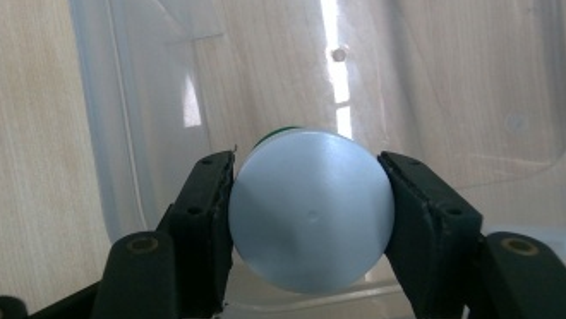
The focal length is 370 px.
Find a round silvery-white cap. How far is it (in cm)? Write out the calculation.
Position in the image: (311, 203)
Opposite edges: (233, 186), (388, 237)
Apparent size = sqrt((388 - 233)^2 + (237 - 186)^2) = 163 px
Physical size ≈ 3.9 cm
Distance = focal length * physical size / apparent size = 370 * 3.9 / 163 = 8.9 cm
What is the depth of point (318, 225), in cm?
8.7
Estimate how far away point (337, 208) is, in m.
0.087
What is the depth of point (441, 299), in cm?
7.4
